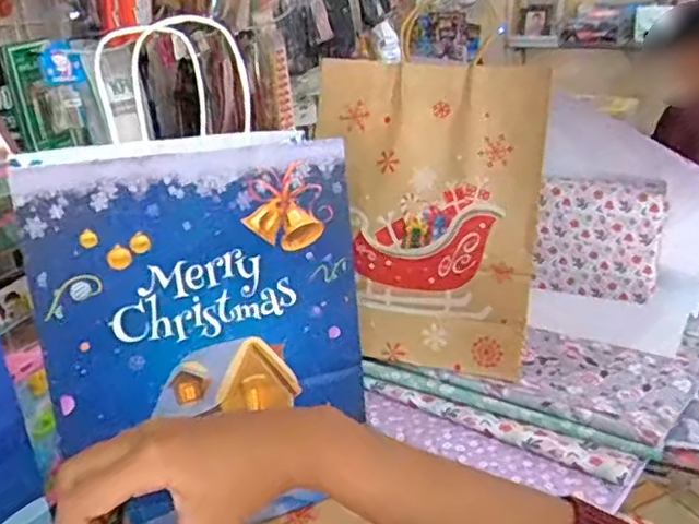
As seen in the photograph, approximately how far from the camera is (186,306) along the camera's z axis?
21.52 inches

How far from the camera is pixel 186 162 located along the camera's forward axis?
20.45 inches

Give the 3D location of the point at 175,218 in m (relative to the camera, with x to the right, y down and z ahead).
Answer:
(-0.136, -0.034, 0.528)

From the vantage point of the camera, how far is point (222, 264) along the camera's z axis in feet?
1.809

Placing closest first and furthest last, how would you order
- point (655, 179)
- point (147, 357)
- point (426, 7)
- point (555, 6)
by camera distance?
point (147, 357) → point (655, 179) → point (555, 6) → point (426, 7)

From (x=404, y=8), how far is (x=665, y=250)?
207.9 centimetres

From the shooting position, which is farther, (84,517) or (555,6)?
(555,6)

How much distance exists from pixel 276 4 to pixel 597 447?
0.913 meters

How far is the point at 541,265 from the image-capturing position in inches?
39.31

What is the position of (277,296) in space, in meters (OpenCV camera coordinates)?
(-0.061, 0.030, 0.578)

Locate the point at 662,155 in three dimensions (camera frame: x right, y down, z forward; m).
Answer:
(0.398, -0.135, 0.833)

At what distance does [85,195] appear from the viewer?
494mm

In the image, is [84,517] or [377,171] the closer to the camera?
[84,517]

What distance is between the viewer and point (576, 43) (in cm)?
234.6

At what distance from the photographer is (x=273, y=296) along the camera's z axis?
57.6cm

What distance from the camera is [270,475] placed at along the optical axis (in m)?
0.344

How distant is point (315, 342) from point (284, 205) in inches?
4.96

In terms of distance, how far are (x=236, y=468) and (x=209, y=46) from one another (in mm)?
859

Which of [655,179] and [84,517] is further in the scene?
[655,179]

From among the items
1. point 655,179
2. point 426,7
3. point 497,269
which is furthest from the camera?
point 426,7

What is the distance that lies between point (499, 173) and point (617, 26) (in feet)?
5.671

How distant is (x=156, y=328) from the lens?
538 mm

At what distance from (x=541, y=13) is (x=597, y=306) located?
1733mm
